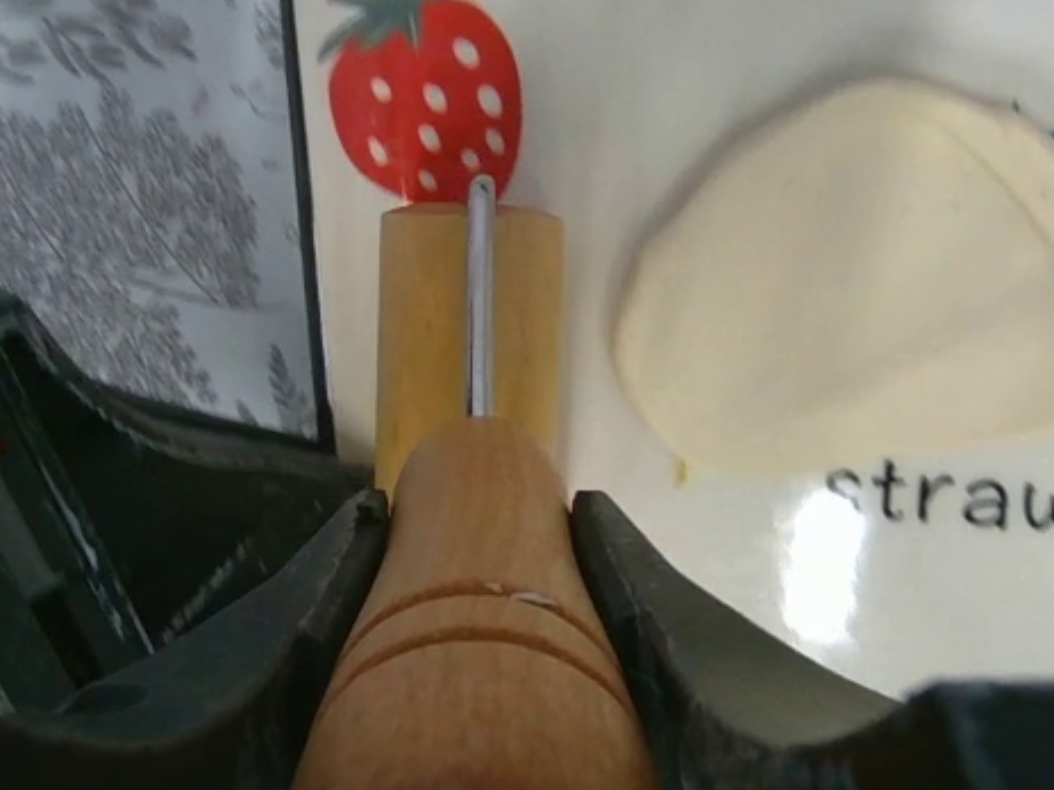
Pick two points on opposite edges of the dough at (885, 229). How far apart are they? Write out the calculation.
Actual size ≈ 8.0 cm
Edges: (861, 86), (924, 452)
Size in pixels = √((924 - 861)² + (452 - 86)²) = 371 px
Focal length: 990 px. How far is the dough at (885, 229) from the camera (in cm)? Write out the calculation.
Distance = focal length × actual size / size in pixels = 990 × 8.0 / 371 = 21.3 cm
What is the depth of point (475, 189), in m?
0.209
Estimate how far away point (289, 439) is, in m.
0.257
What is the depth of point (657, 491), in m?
0.241
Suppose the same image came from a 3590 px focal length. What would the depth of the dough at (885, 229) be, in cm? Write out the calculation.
Distance = focal length × actual size / size in pixels = 3590 × 8.0 / 371 = 77.4 cm
